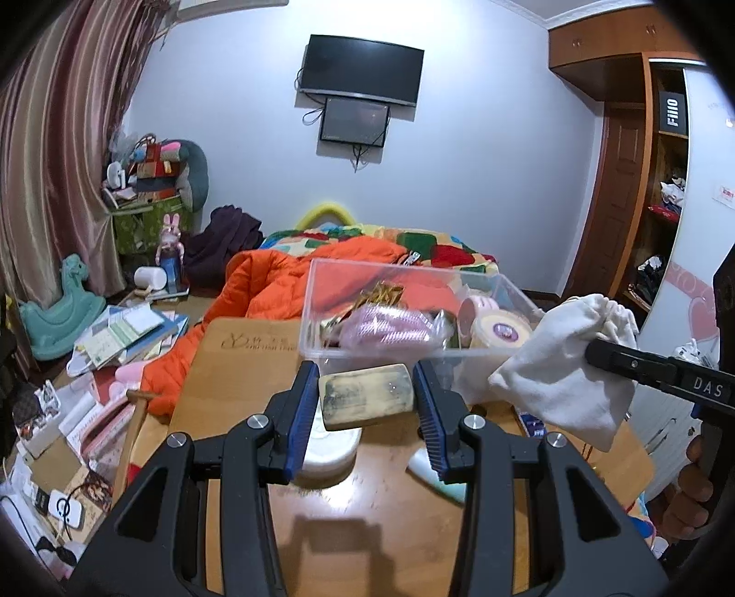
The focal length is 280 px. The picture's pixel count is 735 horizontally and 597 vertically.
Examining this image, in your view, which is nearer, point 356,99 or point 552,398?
point 552,398

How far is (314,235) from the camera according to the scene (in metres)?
1.056

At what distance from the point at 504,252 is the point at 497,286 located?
1967mm

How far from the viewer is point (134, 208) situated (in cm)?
114.2

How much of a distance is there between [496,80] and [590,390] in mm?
2163

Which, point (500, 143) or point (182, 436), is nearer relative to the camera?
point (182, 436)

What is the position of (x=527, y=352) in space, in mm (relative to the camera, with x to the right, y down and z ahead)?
(105, 37, 161)

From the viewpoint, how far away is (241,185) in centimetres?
161.5

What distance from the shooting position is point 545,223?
1.956 metres

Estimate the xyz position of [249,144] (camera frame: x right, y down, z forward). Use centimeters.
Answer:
(-75.8, -97.0, 150.2)

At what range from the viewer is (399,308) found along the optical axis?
0.664 feet

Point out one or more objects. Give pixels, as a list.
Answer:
- mint tube (433, 479)
- clear plastic bin (322, 331)

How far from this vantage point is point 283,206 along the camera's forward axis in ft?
5.677

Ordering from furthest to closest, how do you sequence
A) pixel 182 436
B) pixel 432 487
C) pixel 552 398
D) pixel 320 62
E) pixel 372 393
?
pixel 320 62, pixel 432 487, pixel 552 398, pixel 372 393, pixel 182 436

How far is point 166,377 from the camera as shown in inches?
13.97

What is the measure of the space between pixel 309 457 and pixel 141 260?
5.849ft

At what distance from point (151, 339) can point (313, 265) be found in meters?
0.574

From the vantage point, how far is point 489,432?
72 millimetres
